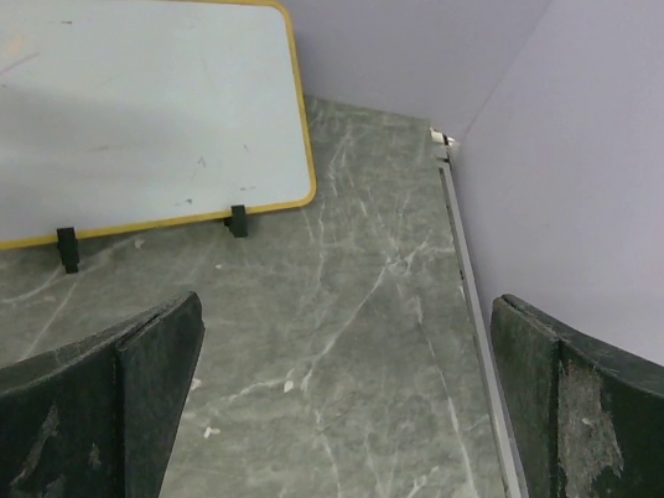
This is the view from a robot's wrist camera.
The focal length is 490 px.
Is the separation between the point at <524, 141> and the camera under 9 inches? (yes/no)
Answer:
No
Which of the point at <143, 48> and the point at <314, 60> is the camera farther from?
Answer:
point at <314, 60>
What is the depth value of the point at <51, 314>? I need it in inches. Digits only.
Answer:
16.4
